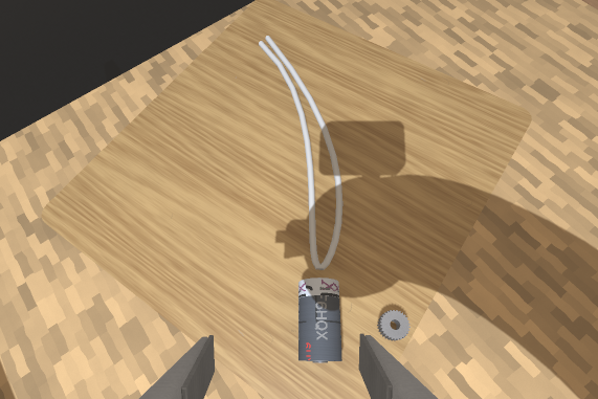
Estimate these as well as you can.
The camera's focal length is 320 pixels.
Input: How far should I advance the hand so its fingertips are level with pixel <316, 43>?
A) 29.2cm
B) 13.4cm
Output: A) 29.2cm
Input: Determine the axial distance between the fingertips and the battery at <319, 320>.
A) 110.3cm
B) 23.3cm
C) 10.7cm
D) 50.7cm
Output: C) 10.7cm
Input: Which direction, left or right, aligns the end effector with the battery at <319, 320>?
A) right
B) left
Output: A) right
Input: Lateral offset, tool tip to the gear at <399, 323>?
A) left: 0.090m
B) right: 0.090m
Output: B) right: 0.090m
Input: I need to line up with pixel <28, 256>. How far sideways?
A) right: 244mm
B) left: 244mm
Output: B) left: 244mm
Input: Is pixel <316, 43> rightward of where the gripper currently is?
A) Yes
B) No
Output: A) Yes
